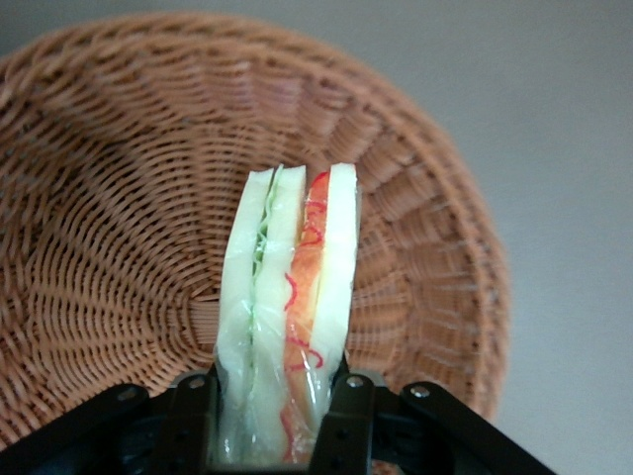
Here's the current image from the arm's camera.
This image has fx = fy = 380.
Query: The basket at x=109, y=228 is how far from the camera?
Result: The basket at x=109, y=228 sits about 21.4 cm away.
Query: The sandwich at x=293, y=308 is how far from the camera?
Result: The sandwich at x=293, y=308 sits about 13.2 cm away.
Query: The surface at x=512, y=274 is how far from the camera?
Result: The surface at x=512, y=274 sits about 23.7 cm away.
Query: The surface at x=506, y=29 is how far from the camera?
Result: The surface at x=506, y=29 sits about 22.1 cm away.
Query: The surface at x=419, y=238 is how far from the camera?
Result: The surface at x=419, y=238 sits about 19.9 cm away.
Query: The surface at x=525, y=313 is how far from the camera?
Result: The surface at x=525, y=313 sits about 24.0 cm away.
